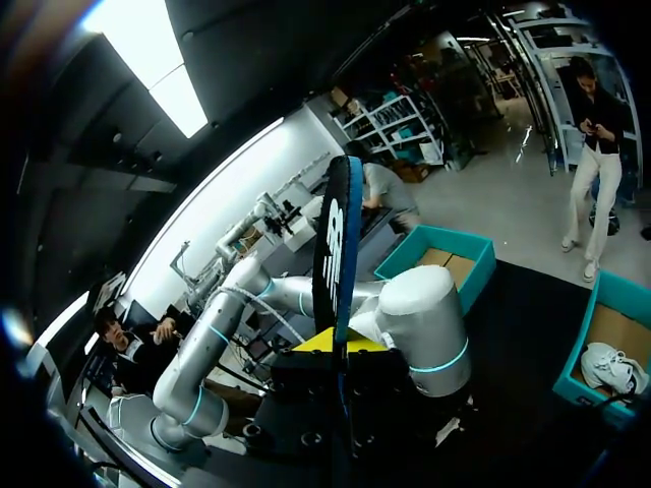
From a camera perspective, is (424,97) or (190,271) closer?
(424,97)

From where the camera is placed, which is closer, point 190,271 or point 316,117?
point 190,271

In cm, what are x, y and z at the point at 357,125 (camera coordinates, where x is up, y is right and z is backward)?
(284.3, 36.4, -427.5)

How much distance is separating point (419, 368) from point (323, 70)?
16.462 feet

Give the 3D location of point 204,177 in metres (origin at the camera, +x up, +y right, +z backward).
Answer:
(1.565, -2.932, -3.718)

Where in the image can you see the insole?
[335,255]

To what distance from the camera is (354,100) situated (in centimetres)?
359.1

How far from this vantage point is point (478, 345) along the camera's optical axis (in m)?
0.495

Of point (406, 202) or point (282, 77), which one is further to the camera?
point (282, 77)

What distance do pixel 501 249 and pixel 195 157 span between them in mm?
5371

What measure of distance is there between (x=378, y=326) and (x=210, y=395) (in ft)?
1.426

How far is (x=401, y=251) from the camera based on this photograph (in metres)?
0.879

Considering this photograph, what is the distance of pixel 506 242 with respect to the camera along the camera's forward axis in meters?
1.481

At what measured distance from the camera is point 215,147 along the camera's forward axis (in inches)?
143.53

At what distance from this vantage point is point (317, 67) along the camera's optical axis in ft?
10.540

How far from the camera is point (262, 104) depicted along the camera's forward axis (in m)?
3.769

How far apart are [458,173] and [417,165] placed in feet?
2.977

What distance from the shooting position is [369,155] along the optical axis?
449.3 centimetres
